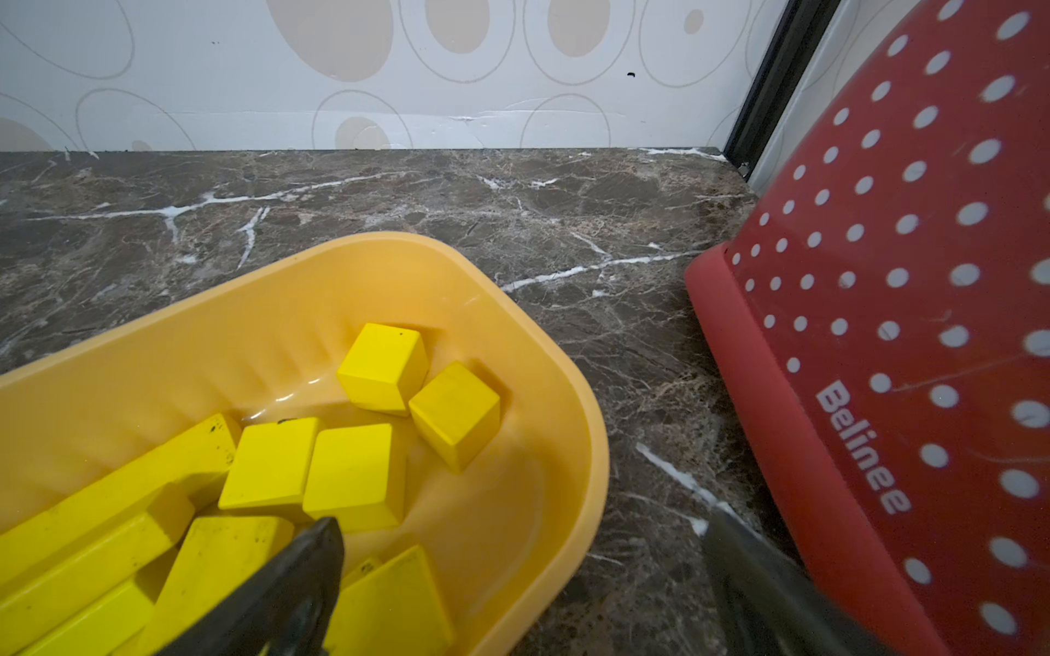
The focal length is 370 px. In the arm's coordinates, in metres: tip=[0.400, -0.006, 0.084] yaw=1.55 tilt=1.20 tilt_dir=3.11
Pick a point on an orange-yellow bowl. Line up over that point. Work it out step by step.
Orange-yellow bowl: pixel (272, 340)
Going straight down, the gripper lands at: (518, 584)
Error right in the picture ≈ -0.121 m
Error up in the picture ≈ 0.086 m
Picture right, in the arm's axes = (cos(yaw), sin(yaw)) = (cos(1.55), sin(1.55)) = (0.021, 1.000)
Picture up, in the arm's axes = (-sin(yaw), cos(yaw)) = (-1.000, 0.021)
Move = error right × picture right + error up × picture up = -0.121 × (0.021, 1.000) + 0.086 × (-1.000, 0.021) = (-0.089, -0.119) m
Target = tip + move = (0.400, -0.006) + (-0.089, -0.119) = (0.311, -0.125) m
Length of the move = √((-0.089)² + (-0.119)²) = 0.149 m
Lined up already (within 0.02 m)? 0.149 ≥ 0.02, so no
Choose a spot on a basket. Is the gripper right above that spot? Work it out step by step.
Basket: pixel (852, 340)
Going straight down, the gripper lands at: (518, 584)
Error right in the picture ≈ 0.123 m
Error up in the picture ≈ 0.064 m
Picture right, in the arm's axes = (cos(yaw), sin(yaw)) = (cos(1.55), sin(1.55)) = (0.021, 1.000)
Picture up, in the arm's axes = (-sin(yaw), cos(yaw)) = (-1.000, 0.021)
Move = error right × picture right + error up × picture up = 0.123 × (0.021, 1.000) + 0.064 × (-1.000, 0.021) = (-0.061, 0.124) m
Target = tip + move = (0.400, -0.006) + (-0.061, 0.124) = (0.339, 0.118) m
Length of the move = √((-0.061)² + 0.124²) = 0.138 m
Lined up (within 0.02 m)? 0.138 ≥ 0.02, so no
